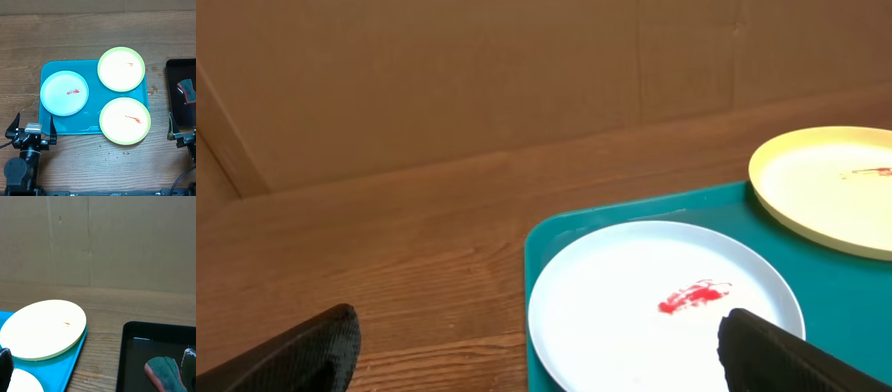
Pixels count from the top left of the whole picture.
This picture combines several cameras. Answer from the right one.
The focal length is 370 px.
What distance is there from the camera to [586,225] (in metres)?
0.392

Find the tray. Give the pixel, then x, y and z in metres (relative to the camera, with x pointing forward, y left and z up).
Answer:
(551, 233), at (0.385, -0.007, -0.039)

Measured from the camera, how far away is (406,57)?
0.554 m

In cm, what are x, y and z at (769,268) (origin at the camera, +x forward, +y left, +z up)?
(27.9, -16.8, -5.4)

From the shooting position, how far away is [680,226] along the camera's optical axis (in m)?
0.336

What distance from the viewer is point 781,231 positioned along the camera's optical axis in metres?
0.339

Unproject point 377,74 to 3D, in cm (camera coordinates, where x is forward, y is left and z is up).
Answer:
(56.5, 25.5, 18.7)

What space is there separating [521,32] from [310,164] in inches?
16.62

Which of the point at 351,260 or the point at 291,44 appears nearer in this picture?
the point at 351,260

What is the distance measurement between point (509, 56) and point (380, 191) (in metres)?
0.286

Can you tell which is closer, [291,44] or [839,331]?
[839,331]

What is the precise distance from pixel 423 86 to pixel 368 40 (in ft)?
0.326

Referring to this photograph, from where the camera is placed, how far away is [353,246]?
0.449 metres

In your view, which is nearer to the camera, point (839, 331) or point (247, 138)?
point (839, 331)

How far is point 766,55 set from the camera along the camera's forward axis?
56.8 cm

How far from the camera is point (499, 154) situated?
61.1 centimetres

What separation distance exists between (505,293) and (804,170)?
0.329 metres

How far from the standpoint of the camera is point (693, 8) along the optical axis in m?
0.534
